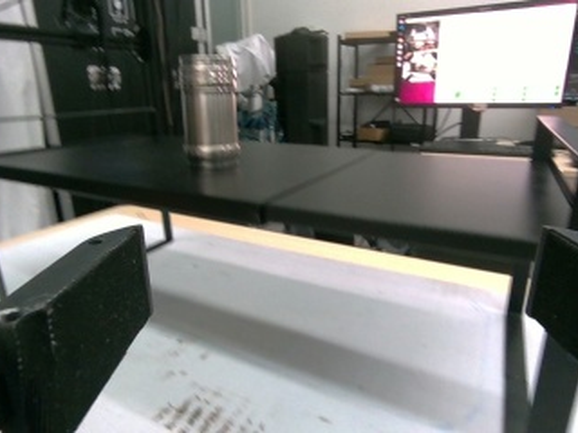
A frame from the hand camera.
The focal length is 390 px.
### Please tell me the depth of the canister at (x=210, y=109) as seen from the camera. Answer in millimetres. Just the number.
281

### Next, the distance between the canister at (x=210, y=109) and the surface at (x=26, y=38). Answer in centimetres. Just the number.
108.8

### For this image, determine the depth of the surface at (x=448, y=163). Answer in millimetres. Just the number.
299

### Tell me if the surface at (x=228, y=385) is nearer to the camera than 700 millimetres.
yes

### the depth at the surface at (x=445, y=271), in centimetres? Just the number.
44.8

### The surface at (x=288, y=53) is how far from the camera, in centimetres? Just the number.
239.4

